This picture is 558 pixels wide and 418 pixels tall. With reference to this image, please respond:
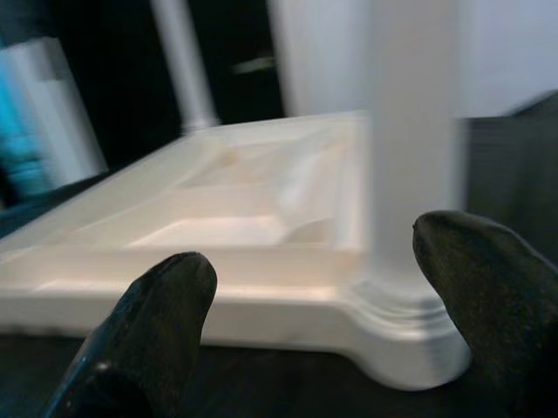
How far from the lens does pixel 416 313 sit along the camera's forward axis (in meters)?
0.154

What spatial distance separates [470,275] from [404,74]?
0.276 feet

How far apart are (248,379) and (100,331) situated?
129 millimetres

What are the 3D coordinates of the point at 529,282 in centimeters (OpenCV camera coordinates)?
(4.4, 1.4, 6.2)

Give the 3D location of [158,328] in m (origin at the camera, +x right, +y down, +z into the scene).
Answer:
(-0.024, 0.024, 0.069)

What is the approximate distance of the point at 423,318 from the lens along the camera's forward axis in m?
0.153

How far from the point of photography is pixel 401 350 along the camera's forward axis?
0.155 m

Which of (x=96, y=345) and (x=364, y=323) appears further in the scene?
(x=364, y=323)

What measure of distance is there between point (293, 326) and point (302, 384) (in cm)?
2.7

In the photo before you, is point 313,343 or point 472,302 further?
point 313,343

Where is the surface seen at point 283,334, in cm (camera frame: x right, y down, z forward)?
(0.2, 6.8, 18.6)

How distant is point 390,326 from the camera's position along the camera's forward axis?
0.158 meters

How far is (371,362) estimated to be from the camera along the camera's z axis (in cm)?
16.5

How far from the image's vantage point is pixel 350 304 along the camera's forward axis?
0.171m

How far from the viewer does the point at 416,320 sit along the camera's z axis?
0.506ft

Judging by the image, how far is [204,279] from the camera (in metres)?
0.097

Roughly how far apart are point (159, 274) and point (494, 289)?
0.222 ft

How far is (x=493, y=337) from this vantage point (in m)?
0.068

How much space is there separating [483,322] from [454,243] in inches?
0.72

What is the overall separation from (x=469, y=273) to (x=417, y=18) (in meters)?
0.093

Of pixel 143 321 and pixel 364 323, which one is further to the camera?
pixel 364 323
